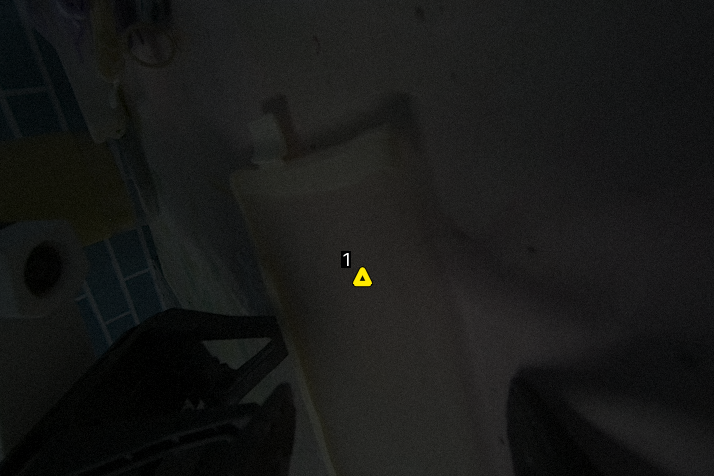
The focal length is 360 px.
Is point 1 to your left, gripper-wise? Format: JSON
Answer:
{"answer": true}
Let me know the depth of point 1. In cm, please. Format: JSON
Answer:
{"answer_cm": 12.4}
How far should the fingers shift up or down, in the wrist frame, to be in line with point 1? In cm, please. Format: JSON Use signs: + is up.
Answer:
{"up_cm": 0.8}
